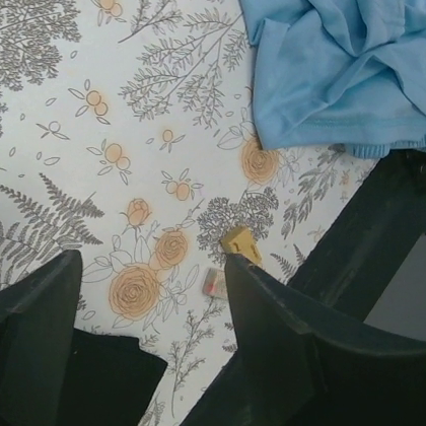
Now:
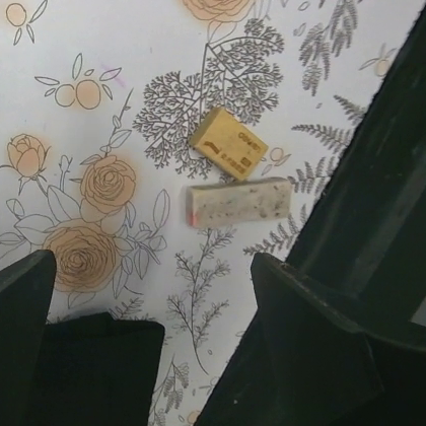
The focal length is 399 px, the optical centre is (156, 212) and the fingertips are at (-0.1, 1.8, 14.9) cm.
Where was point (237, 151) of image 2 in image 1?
[248, 254]
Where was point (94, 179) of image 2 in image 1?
[165, 242]
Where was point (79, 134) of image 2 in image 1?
[169, 211]
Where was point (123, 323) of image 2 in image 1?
[141, 350]
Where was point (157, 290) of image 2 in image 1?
[169, 334]
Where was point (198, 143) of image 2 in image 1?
[230, 241]
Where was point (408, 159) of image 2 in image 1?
[318, 297]
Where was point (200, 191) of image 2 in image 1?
[218, 271]
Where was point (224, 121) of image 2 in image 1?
[246, 234]
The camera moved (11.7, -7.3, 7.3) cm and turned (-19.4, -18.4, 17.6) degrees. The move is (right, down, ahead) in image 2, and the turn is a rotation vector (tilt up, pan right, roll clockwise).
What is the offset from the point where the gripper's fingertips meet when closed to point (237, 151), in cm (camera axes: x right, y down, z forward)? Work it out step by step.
Same point in image 1: (248, 254)
Lens distortion: small
Without the rotation = (248, 254) rotated by (19.4, 18.4, -17.6) degrees = (393, 56)
Disparity in x = 393 - 237 = 156 px
Pixels from centre = 393 - 156 = 237 px
Depth = (focal length × move right - pixels from centre × move ahead) / disparity = (399 × 11.7 - 237 × 7.3) / 156 = (4668.3 - 1730.1) / 156 = 2938.2 / 156 = 18.8 cm
Right of the camera = (x - centre x) × depth / focal length = (237 - 156) × 18.8 / 399 = 3.8 cm
Down from the camera = (y - centre y) × depth / focal length = (151 - 212) × 18.8 / 399 = -2.9 cm
From the fingertips = (right, down, depth) - fingertips = (3.8, -2.9, 18.8) - (-0.1, 1.8, 14.9) = (3.9, -4.7, 3.9) cm
If I closed now, would that point be between the fingertips? no
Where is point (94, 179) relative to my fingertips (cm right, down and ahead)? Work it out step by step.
Same point in image 1: (165, 242)
Lens distortion: small
Without the rotation = (165, 242) rotated by (19.4, 18.4, -17.6) degrees = (288, 77)
Disparity in x = 288 - 94 = 194 px
Pixels from centre = 288 - 156 = 132 px
Depth = (focal length × move right - pixels from centre × move ahead) / disparity = (399 × 11.7 - 132 × 7.3) / 194 = (4668.3 - 963.6) / 194 = 3704.7 / 194 = 19.1 cm
Right of the camera = (x - centre x) × depth / focal length = (94 - 156) × 19.1 / 399 = -3.0 cm
Down from the camera = (y - centre y) × depth / focal length = (179 - 212) × 19.1 / 399 = -1.6 cm
From the fingertips = (right, down, depth) - fingertips = (-3.0, -1.6, 19.1) - (-0.1, 1.8, 14.9) = (-2.9, -3.4, 4.2) cm
If I closed now, would that point be between the fingertips? no
